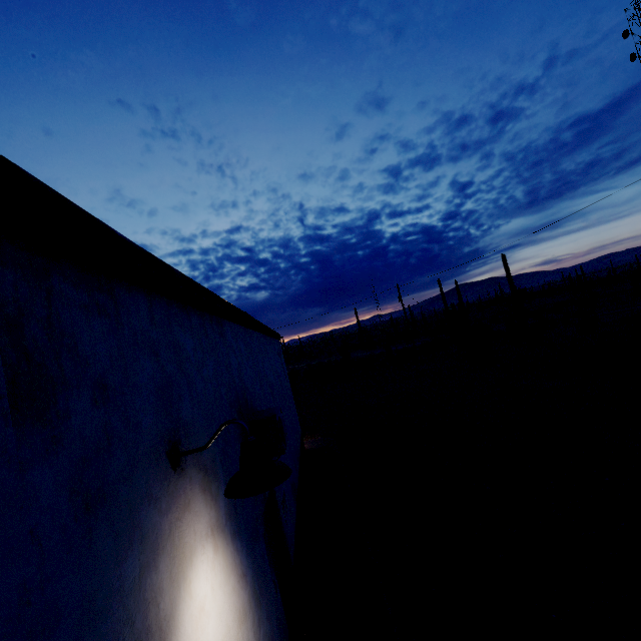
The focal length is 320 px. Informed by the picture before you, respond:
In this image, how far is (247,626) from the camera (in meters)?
2.71

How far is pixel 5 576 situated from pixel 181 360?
5.91 feet

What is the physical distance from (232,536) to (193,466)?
958 mm

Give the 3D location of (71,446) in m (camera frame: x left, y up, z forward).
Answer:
(1.03, -0.52, 1.32)

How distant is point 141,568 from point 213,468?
1.25 m

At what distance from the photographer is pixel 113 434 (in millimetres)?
1604

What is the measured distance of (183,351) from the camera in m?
2.79

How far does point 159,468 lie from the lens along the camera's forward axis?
1947 millimetres

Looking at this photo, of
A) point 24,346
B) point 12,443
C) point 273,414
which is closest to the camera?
point 12,443

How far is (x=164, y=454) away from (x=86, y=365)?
0.83m

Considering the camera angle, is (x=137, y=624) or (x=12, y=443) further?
(x=137, y=624)

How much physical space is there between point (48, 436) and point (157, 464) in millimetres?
831

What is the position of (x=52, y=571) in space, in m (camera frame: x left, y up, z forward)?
(0.93, -0.87, 1.11)

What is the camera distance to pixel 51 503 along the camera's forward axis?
3.84 feet

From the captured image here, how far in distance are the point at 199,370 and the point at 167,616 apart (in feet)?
5.88

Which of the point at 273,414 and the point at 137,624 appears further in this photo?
the point at 273,414

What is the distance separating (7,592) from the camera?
95 cm

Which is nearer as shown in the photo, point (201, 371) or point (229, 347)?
point (201, 371)

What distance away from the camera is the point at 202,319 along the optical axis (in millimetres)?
3559

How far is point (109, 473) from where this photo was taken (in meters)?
1.51

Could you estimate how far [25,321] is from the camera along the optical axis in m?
1.25

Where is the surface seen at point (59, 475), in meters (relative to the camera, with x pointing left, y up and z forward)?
(1.00, -0.60, 1.23)

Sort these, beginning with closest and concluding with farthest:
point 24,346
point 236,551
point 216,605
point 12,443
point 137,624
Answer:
point 12,443 < point 24,346 < point 137,624 < point 216,605 < point 236,551
